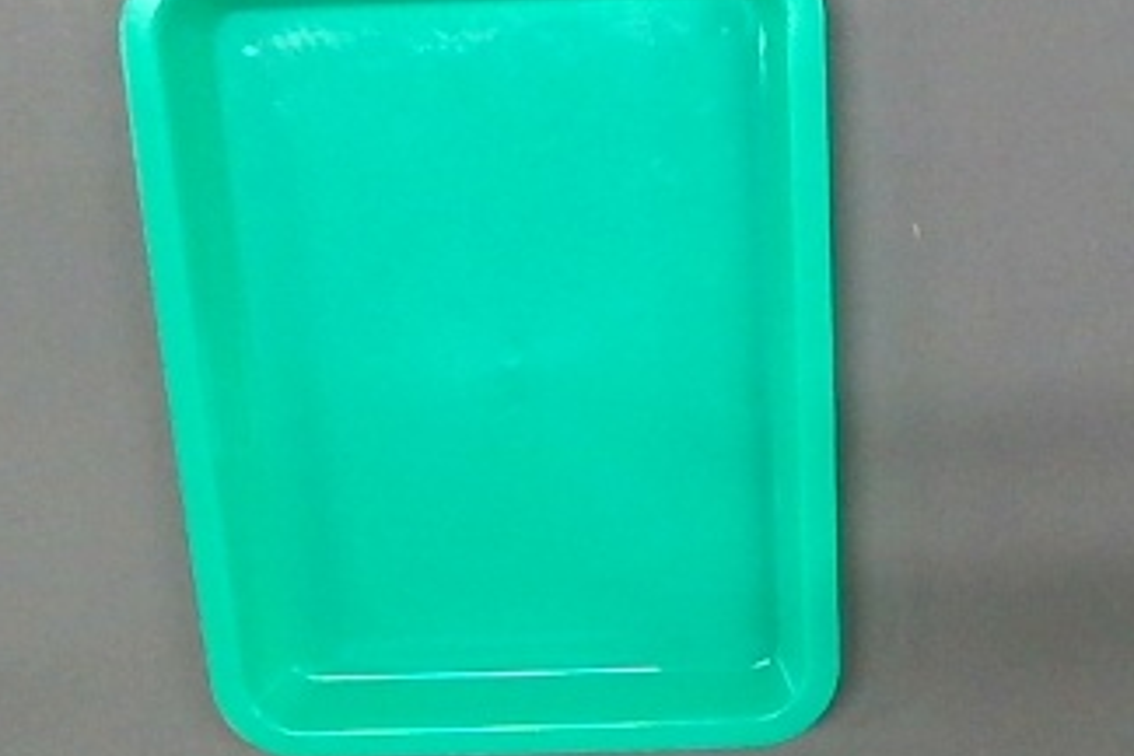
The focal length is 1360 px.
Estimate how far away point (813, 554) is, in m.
0.552
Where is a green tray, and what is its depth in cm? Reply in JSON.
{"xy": [481, 341], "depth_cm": 55.7}
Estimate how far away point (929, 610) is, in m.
0.588
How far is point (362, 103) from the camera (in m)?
0.535
